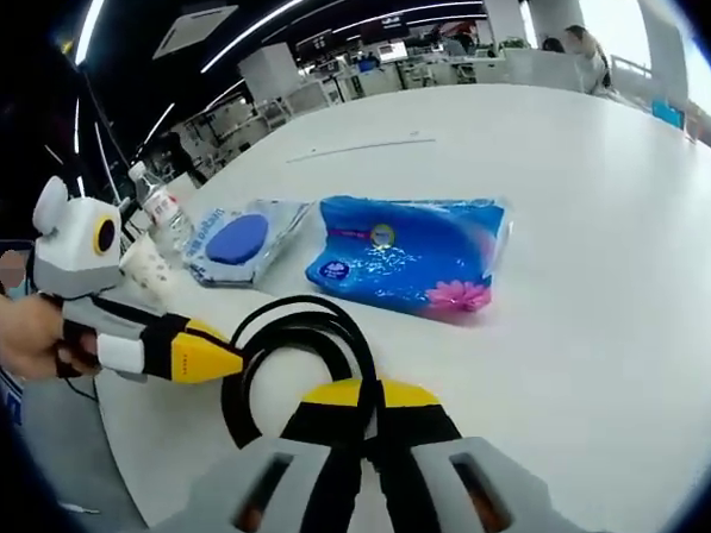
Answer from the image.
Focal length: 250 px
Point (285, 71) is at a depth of 3675 millimeters.
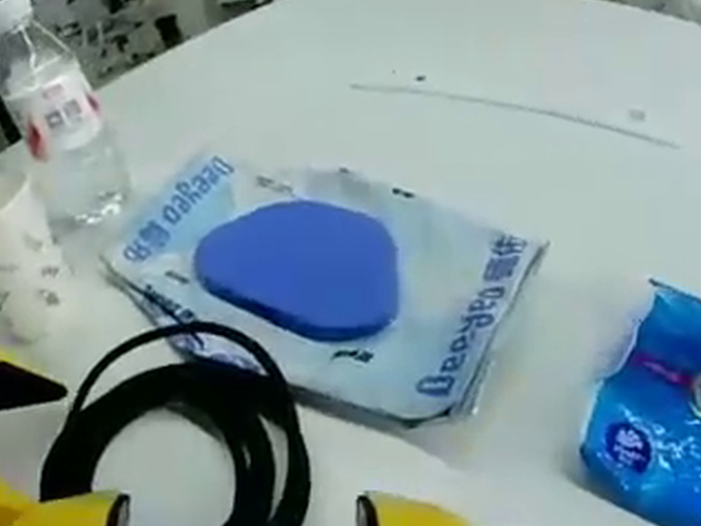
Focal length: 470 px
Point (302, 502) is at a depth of 136 millimeters.
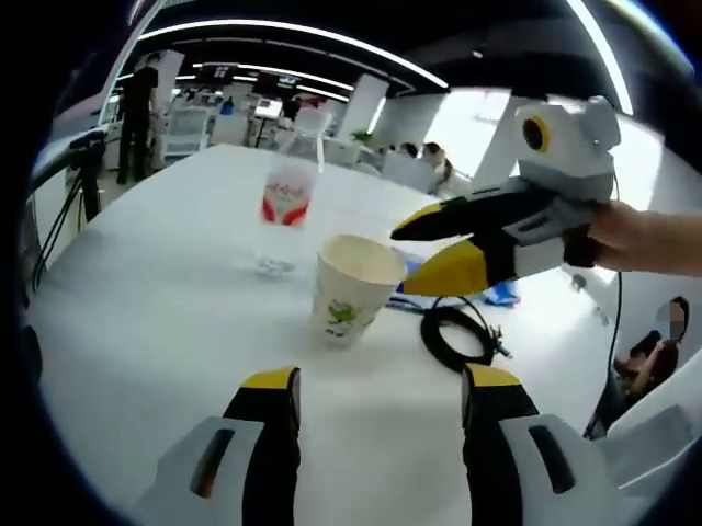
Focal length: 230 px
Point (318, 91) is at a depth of 4289 millimeters.
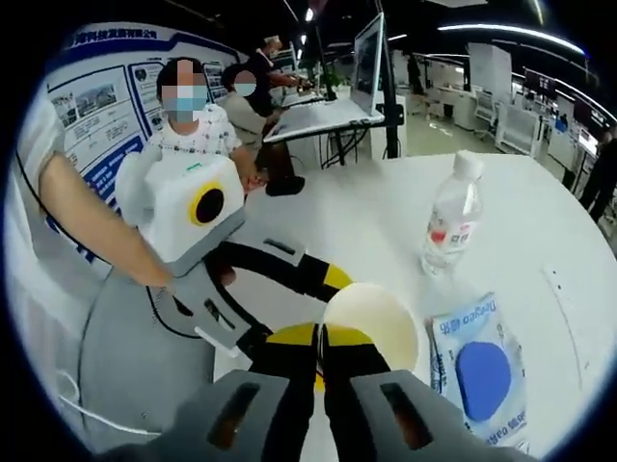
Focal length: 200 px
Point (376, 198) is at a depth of 406 millimeters.
